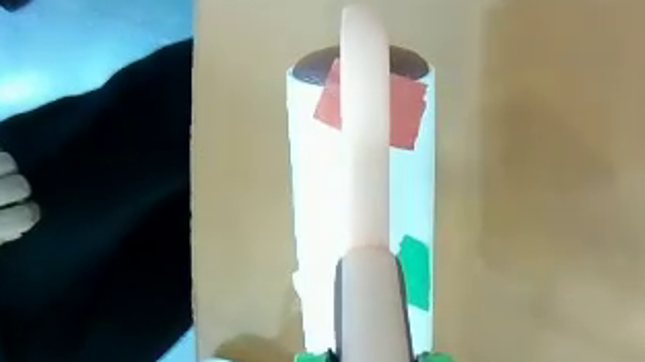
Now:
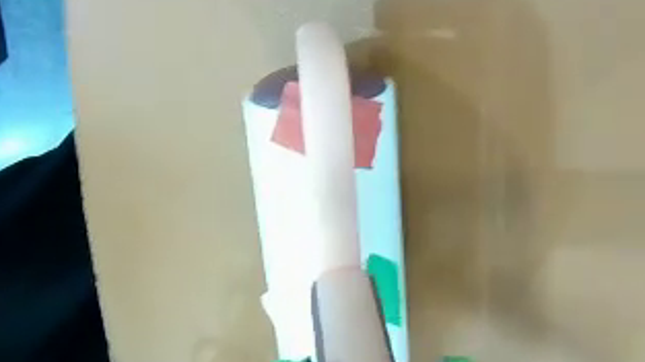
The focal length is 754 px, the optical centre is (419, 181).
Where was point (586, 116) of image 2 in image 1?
out of view
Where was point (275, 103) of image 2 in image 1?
moved
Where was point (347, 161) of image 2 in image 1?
moved
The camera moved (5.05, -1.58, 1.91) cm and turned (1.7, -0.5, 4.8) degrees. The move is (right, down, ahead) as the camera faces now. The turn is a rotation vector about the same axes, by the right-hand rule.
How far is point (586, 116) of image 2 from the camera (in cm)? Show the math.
Match in image 1: out of view, so can't triangulate
Estimated depth ≈ 21.7 cm
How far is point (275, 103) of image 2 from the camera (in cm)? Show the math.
Match in image 1: it moved, so can't triangulate
Estimated depth ≈ 21.2 cm
